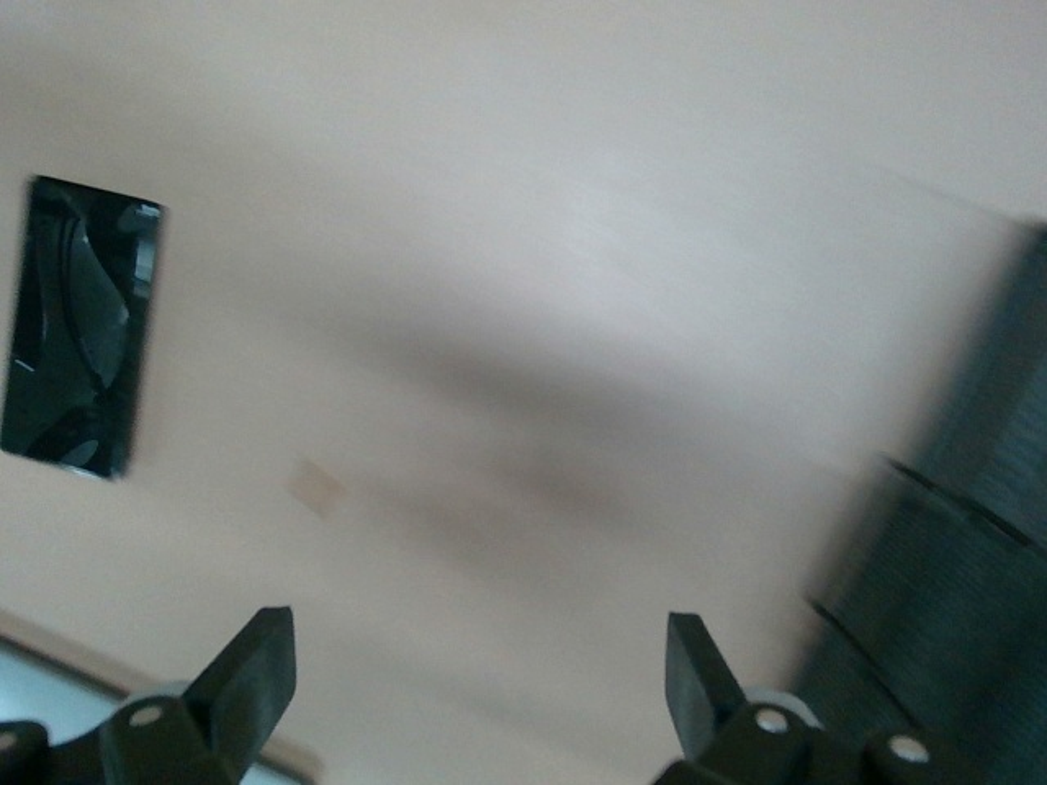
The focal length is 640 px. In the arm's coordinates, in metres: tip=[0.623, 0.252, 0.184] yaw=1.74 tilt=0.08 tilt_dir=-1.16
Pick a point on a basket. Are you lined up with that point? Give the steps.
Basket: pixel (964, 605)
Spot straight below the gripper: (532, 458)
Error right in the picture: about 0.170 m
Error up in the picture: about -0.032 m
Picture right, in the arm's axes = (cos(yaw), sin(yaw)) = (cos(1.74), sin(1.74)) = (-0.168, 0.986)
Picture up, in the arm's axes = (-sin(yaw), cos(yaw)) = (-0.986, -0.168)
Move = error right * picture right + error up * picture up = 0.170 * (-0.168, 0.986) + (-0.032) * (-0.986, -0.168) = (0.003, 0.173) m
Goal = tip + move = (0.623, 0.252) + (0.003, 0.173) = (0.626, 0.425) m
Length of the move = sqrt(0.003^2 + 0.173^2) = 0.173 m
Lined up (within 0.02 m)? 0.173 >= 0.02, so no
